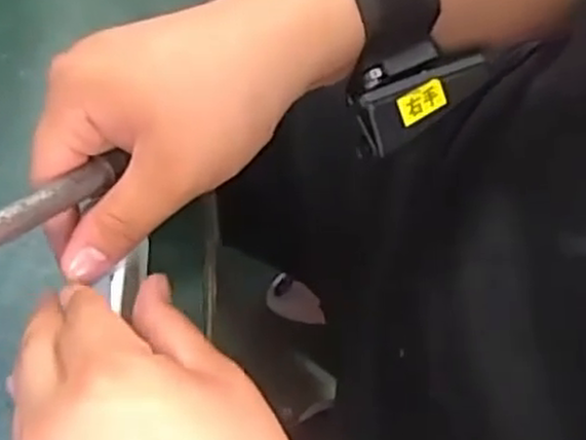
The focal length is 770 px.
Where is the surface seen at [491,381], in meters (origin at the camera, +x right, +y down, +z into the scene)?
(0.088, 0.073, 0.341)

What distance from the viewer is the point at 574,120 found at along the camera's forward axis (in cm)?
31.0

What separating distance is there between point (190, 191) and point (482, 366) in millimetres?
155

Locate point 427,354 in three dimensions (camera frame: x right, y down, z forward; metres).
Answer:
(0.070, 0.070, 0.398)

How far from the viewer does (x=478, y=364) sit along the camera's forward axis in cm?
35.1

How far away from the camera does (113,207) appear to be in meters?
0.313

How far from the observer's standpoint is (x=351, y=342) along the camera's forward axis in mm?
579

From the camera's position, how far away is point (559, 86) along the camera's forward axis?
316 millimetres

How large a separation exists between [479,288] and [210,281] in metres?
0.127

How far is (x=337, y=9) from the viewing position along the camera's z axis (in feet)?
1.029

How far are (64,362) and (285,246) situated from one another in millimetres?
363

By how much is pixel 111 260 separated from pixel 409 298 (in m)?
0.182

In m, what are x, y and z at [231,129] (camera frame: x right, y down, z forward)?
(-0.025, -0.036, 0.308)

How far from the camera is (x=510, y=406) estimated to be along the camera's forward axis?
325 mm

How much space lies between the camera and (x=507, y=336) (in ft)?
1.099

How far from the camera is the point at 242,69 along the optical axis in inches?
12.02

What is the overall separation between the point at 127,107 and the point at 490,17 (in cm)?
16.9

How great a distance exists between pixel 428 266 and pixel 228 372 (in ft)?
0.556
